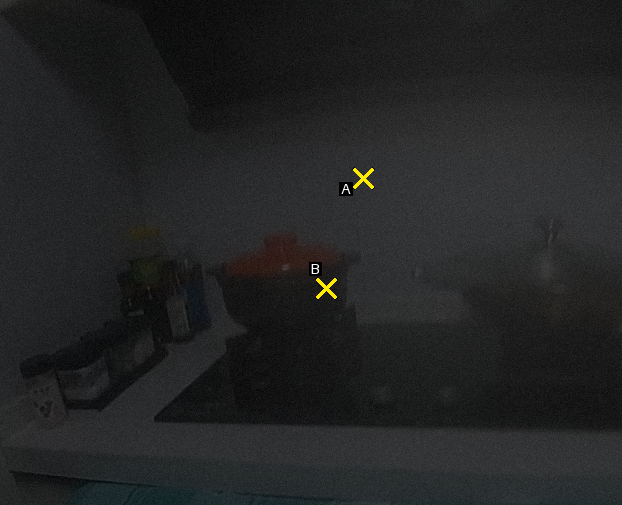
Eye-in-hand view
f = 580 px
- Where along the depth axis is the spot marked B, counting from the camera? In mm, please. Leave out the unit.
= 897
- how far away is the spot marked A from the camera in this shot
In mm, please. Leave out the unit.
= 1153
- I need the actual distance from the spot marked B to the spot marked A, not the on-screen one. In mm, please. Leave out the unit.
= 340
